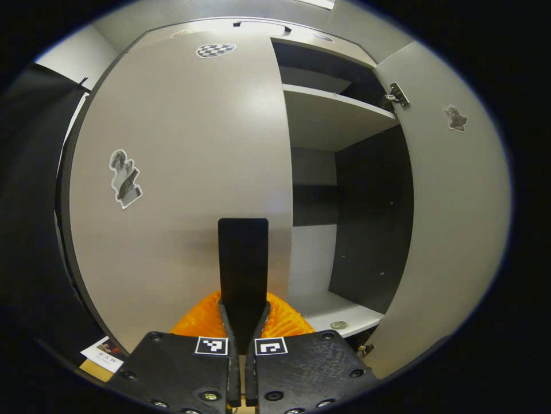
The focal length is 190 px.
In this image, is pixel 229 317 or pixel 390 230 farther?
pixel 390 230

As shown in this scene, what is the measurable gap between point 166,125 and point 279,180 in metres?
0.128

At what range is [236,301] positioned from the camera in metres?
0.104

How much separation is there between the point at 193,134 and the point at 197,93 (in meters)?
0.061

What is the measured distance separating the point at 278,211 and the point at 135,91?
232 mm

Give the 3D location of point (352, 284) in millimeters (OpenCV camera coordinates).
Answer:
(200, 213, 394)

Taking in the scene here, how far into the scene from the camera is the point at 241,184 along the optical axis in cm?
15.8

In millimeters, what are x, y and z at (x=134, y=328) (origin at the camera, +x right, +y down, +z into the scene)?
(-161, 170, 125)

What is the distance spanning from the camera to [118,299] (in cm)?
12.2

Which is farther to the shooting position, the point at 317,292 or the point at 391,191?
the point at 317,292

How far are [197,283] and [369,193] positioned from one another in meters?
0.367

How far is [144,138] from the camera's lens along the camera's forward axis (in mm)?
134

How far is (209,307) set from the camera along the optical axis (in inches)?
3.91

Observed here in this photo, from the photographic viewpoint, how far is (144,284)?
0.436ft

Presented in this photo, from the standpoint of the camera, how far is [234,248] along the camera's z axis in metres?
0.106

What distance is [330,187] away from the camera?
49.5 centimetres

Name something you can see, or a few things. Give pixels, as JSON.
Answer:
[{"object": "printed card", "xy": [104, 352]}]

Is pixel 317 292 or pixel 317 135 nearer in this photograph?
pixel 317 135
